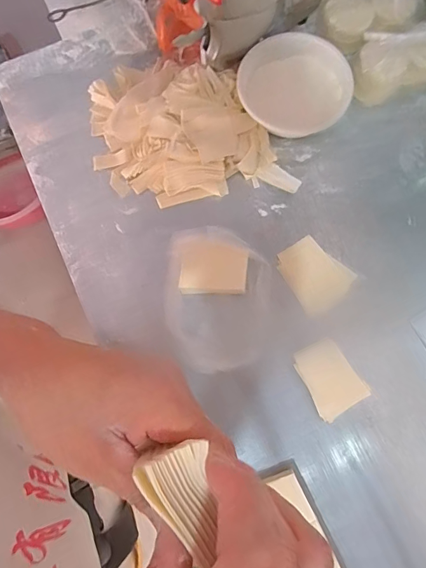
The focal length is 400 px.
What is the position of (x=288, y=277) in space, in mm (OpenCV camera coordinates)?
(130, -10, 687)

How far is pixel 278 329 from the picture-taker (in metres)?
0.636

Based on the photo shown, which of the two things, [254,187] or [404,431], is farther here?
[254,187]

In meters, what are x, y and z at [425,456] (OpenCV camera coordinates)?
(0.325, 0.264, 0.614)

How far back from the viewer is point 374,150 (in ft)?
2.399

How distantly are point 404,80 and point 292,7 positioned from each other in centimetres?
24.1

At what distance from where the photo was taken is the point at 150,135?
70.6 centimetres

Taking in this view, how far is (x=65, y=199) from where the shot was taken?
71.5cm

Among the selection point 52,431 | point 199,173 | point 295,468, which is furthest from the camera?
point 199,173

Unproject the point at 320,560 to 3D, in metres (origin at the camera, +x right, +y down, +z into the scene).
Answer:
(0.044, 0.113, 0.164)

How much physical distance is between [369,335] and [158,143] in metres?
0.482

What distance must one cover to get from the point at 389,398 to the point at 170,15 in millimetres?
771

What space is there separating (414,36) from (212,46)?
337 mm

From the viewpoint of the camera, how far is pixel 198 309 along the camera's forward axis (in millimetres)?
666

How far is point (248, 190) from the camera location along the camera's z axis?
712 millimetres

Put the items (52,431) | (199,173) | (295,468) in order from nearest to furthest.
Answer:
(52,431)
(295,468)
(199,173)

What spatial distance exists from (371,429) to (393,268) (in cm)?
26.5

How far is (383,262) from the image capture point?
68.2 cm

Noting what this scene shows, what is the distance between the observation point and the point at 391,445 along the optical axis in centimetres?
62.1

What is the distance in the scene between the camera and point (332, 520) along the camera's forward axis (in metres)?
0.603

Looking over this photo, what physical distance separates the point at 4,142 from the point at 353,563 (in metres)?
1.137

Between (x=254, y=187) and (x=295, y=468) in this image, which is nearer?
(x=295, y=468)
